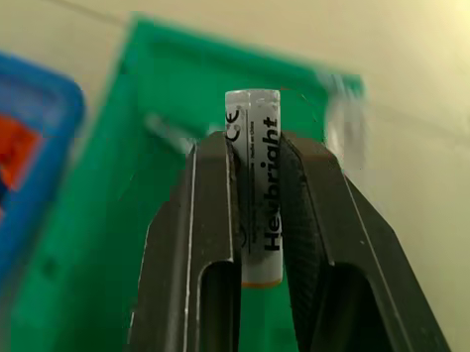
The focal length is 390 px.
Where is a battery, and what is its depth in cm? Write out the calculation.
Pixel: (253, 111)
Endpoints: (252, 89), (255, 286)
Span in pixels = √((255 − 252)² + (286 − 89)²) = 197 px
Real span ≈ 4.5 cm
Depth = focal length × real span ÷ span in pixels = 390 × 4.5 ÷ 197 = 8.9 cm
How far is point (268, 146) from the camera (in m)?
0.089
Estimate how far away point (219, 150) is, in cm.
8.5
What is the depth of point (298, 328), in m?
0.067
